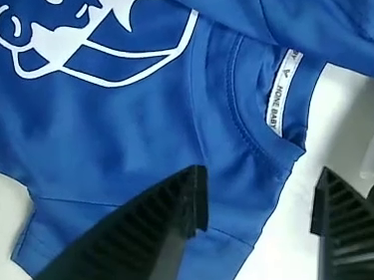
Query: Is distance camera to the ribbed collar at [276, 102] smaller than 0.1 meters?
A) Yes B) No
Result: B)
Query: I need to know: is the spot at pixel [158, 62] nearer the camera than the spot at pixel [351, 262] is?
A) Yes B) No
Result: B)
Query: Where along the depth axis is the spot at pixel [43, 110], counting from the camera?
A) 0.190 meters B) 0.271 meters C) 0.385 meters D) 0.547 meters
Result: B)
Query: What's the depth to the spot at pixel [58, 222]?
A) 0.273 meters B) 0.562 meters C) 1.155 meters D) 0.133 meters
Result: A)
Query: How far away does the spot at pixel [232, 274] sit from the point where this was shot?
A) 0.849 meters B) 1.475 meters C) 0.488 meters D) 0.281 meters
Result: D)
Query: Find the distance between the spot at pixel [19, 95] and the camera.
A) 0.270 meters B) 0.587 meters C) 0.057 meters D) 0.124 meters
Result: A)
